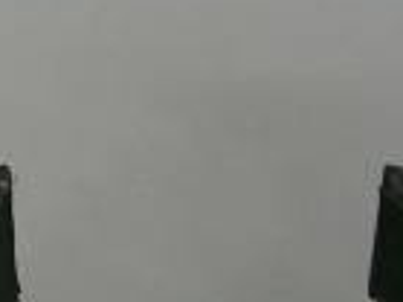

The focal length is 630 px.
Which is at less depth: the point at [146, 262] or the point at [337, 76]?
It's the point at [146, 262].

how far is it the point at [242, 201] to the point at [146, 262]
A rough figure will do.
Roughly 3 cm in a straight line.

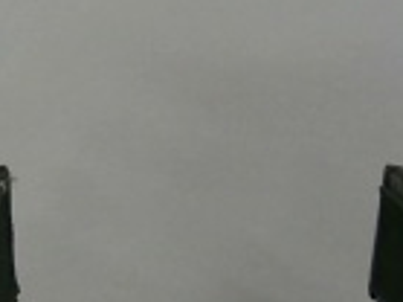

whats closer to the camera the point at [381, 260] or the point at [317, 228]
That would be the point at [381, 260].

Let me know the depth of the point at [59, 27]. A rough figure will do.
Close to 19 cm.

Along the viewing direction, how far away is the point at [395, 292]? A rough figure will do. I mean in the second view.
Somewhere near 9 cm.

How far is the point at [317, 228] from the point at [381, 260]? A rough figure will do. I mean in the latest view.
The distance is about 5 cm.

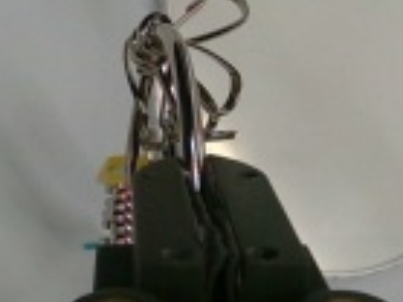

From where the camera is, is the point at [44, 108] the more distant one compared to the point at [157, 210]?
Yes

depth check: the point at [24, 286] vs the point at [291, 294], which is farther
My answer is the point at [24, 286].

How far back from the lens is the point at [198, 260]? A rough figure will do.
I'd say 8 cm.

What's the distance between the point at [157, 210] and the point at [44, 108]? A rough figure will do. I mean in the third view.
I'd say 21 cm.

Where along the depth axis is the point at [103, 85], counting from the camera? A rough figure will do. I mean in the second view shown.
18 cm, roughly.

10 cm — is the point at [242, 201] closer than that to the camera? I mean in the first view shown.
No

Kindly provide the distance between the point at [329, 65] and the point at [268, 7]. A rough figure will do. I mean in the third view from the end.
Just about 3 cm.

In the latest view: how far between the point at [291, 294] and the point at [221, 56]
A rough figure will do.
Best guess: 23 cm.

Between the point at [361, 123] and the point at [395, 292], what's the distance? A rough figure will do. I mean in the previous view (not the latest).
Estimated: 7 cm.

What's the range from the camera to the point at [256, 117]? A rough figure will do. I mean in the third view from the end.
18 cm, roughly.

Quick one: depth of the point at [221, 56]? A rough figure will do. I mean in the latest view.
It's about 30 cm away.

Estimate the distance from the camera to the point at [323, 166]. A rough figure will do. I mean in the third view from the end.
Approximately 17 cm.

